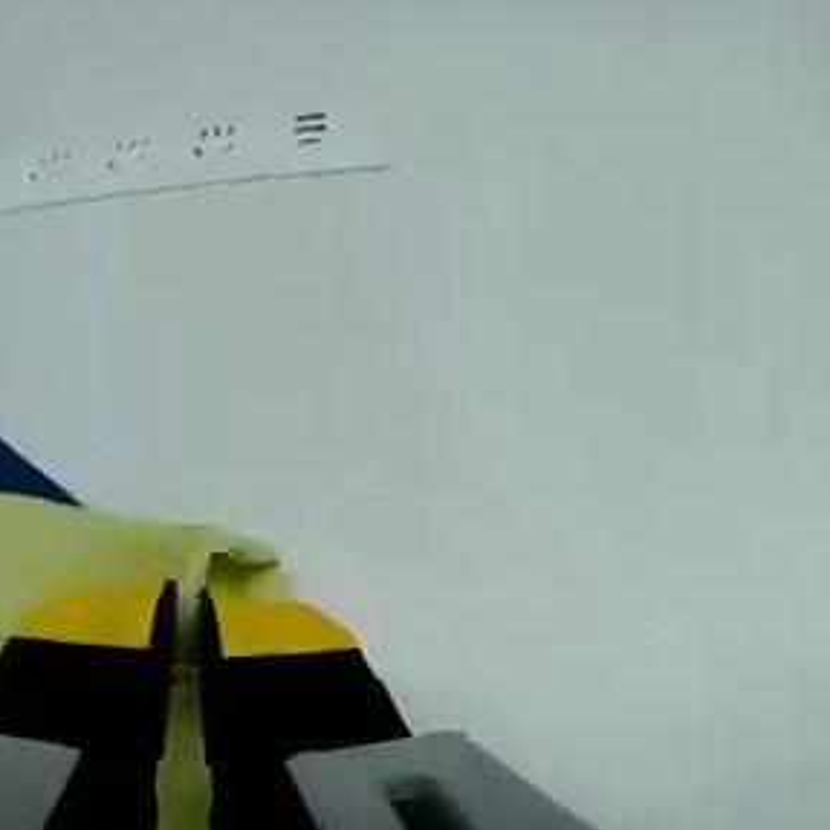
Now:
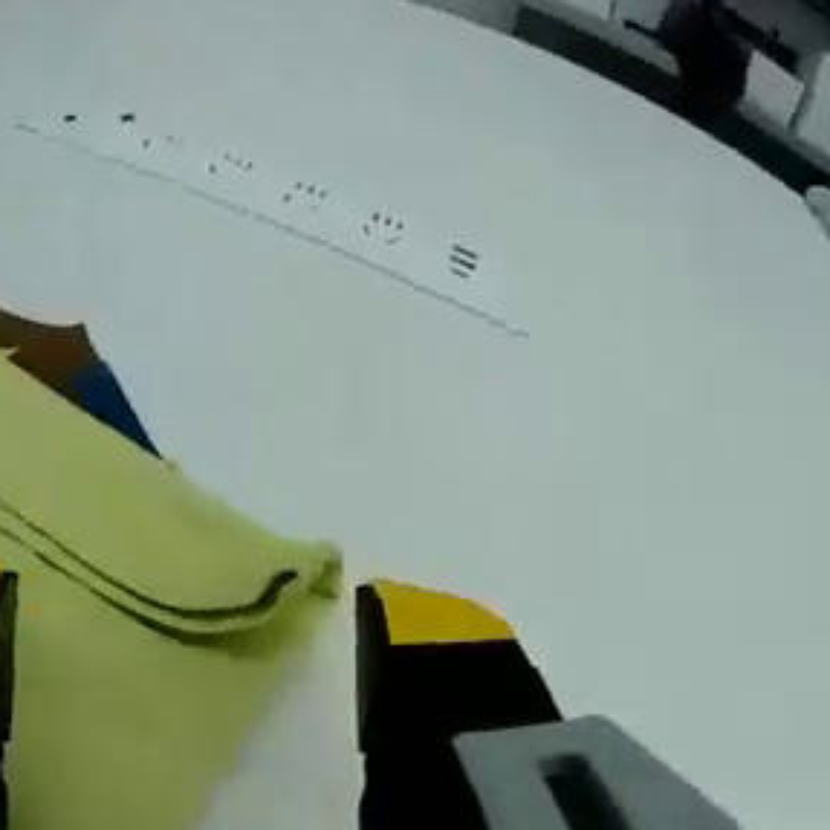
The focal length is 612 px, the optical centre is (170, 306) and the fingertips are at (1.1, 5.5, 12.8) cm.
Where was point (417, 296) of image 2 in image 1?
[274, 186]
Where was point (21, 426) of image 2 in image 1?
out of view
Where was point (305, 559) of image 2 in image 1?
[194, 553]
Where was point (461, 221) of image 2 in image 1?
[295, 93]
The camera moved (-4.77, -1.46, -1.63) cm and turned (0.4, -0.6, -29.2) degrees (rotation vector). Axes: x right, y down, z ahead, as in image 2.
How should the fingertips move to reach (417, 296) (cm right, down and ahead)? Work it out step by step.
In image 1: (274, 186)
Lens distortion: too large to triangulate
Depth by eye ~ 25.1 cm
Right of the camera ~ 10.7 cm
Down from the camera ~ -0.4 cm
Offset = (right, down, depth) - fingertips = (10.7, -0.4, 25.1) - (1.1, 5.5, 12.8) = (9.6, -5.9, 12.3) cm
Is that point where the fingertips would close? no
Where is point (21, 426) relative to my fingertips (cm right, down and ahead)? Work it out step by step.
In image 1: out of view, so can't triangulate
Depth by eye ~ 18.1 cm
Right of the camera ~ -4.6 cm
Down from the camera ~ 3.7 cm
Offset = (right, down, depth) - fingertips = (-4.6, 3.7, 18.1) - (1.1, 5.5, 12.8) = (-5.7, -1.8, 5.3) cm
Is that point where the fingertips would close? no
